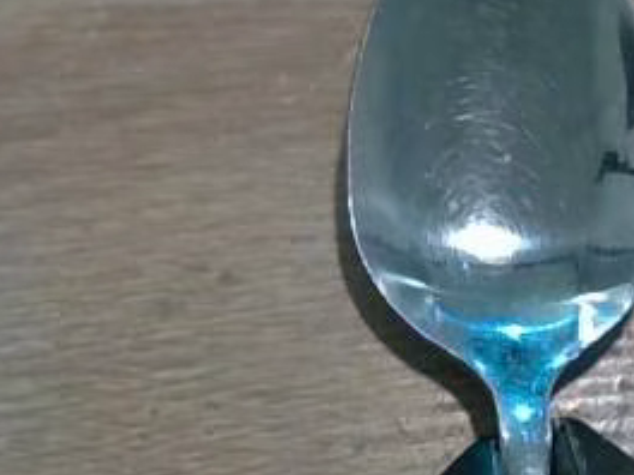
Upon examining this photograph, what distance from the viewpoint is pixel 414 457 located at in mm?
102

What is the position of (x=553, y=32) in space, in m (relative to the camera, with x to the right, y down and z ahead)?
(0.027, -0.024, 0.113)

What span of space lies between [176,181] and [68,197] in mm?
13

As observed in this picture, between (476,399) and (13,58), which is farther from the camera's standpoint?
(13,58)

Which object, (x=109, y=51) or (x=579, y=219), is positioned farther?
(x=109, y=51)

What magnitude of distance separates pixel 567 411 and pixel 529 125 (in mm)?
32

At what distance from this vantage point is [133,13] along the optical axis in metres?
0.136

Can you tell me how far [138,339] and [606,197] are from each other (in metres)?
0.056

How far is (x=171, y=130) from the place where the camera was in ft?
0.421

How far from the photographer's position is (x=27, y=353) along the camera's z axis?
0.386 feet

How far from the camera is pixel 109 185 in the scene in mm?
126

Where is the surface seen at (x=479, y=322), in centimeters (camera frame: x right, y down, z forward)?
(1.7, 0.9, 9.8)

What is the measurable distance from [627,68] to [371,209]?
35 mm

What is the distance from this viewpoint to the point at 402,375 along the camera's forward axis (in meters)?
0.107

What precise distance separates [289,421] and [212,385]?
0.035 feet

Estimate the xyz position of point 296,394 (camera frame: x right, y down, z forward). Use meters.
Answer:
(-0.002, 0.018, 0.110)

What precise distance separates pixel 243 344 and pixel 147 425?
14 mm

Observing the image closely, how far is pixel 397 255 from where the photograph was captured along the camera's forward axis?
103 millimetres

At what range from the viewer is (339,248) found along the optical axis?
120 millimetres

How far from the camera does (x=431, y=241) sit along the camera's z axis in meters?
0.102
